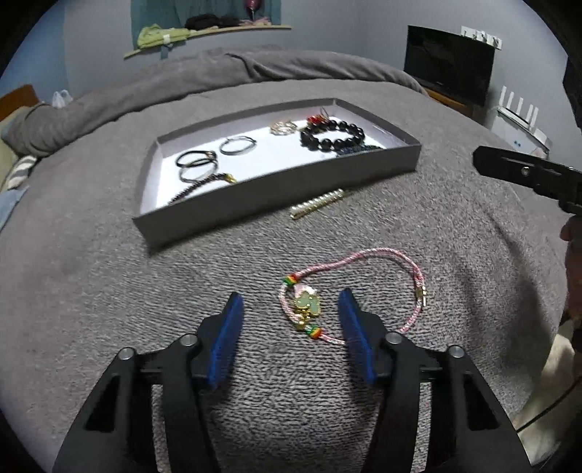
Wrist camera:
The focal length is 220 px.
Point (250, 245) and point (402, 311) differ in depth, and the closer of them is point (402, 311).
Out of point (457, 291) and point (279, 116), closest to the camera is point (457, 291).
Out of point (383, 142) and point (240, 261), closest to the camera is point (240, 261).
